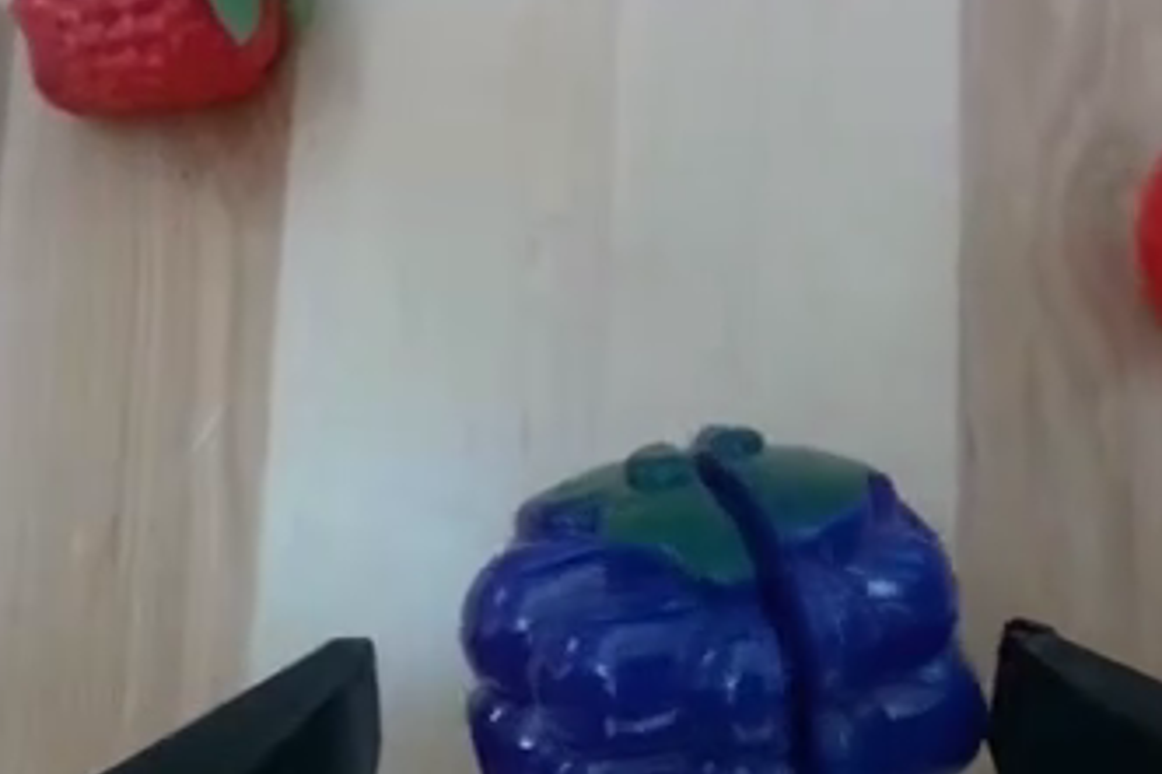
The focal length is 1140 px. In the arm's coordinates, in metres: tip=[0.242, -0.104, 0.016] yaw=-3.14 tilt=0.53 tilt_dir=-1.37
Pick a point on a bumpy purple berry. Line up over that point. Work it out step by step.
Bumpy purple berry: pixel (719, 740)
Spot straight below the gripper: (675, 682)
Offset right in the picture ~ 0.004 m
Offset up in the picture ~ -0.004 m
Picture right, in the arm's axes = (cos(yaw), sin(yaw)) = (cos(-3.14), sin(-3.14)) = (-1.000, -0.002)
Picture up, in the arm's axes = (-sin(yaw), cos(yaw)) = (0.002, -1.000)
Move = offset right * picture right + offset up * picture up = 0.004 * (-1.000, -0.002) + (-0.004) * (0.002, -1.000) = (-0.004, 0.004) m
Goal = tip + move = (0.242, -0.104) + (-0.004, 0.004) = (0.238, -0.100) m
Distance to move = sqrt((-0.004)**2 + 0.004**2) = 0.006 m
Already lined up (within 0.02 m)? 0.006 < 0.02, so yes
